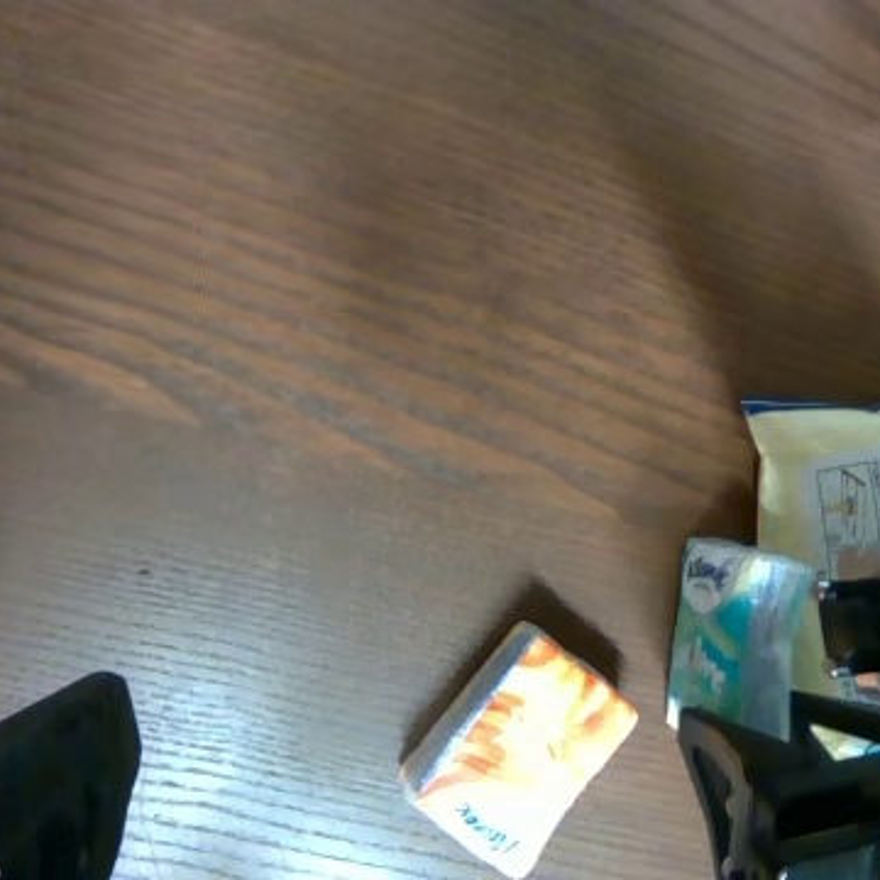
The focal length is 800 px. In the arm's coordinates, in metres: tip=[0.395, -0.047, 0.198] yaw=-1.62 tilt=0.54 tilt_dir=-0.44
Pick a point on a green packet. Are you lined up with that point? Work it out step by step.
Green packet: at (741, 585)
Where the gripper would land: (385, 552)
Error right in the picture: about 0.118 m
Error up in the picture: about -0.008 m
Picture right, in the arm's axes = (cos(yaw), sin(yaw)) = (cos(-1.62), sin(-1.62)) = (-0.049, -0.999)
Picture up, in the arm's axes = (-sin(yaw), cos(yaw)) = (0.999, -0.049)
Move = error right * picture right + error up * picture up = 0.118 * (-0.049, -0.999) + (-0.008) * (0.999, -0.049) = (-0.014, -0.117) m
Target = tip + move = (0.395, -0.047) + (-0.014, -0.117) = (0.381, -0.164) m
Length of the move = sqrt((-0.014)^2 + (-0.117)^2) = 0.118 m
Lined up (within 0.02 m)? 0.118 >= 0.02, so no
